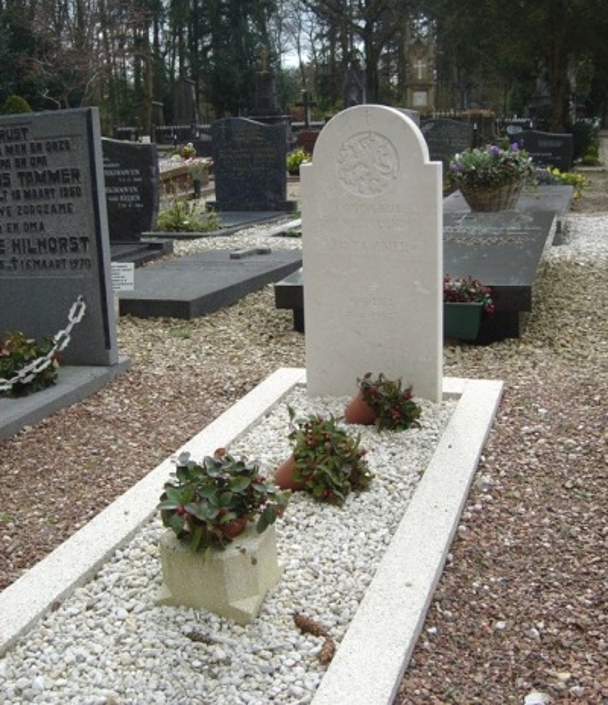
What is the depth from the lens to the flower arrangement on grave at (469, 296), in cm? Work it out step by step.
Edge pixels: (443, 286), (493, 299)
True size across the view ≈ 37.6 cm
Size in pixels = sqrt((493 - 443)^2 + (299 - 286)^2) = 52 px
Focal length ≈ 940 px
Depth = focal length * true size / size in pixels = 940 * 37.6 / 52 = 679.7 cm
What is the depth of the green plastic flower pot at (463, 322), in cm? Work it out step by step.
Edge pixels: (443, 321), (481, 321)
True size across the view ≈ 27.9 cm
Size in pixels = 481 - 443 = 38 px
Depth = focal length * true size / size in pixels = 940 * 27.9 / 38 = 690.2 cm
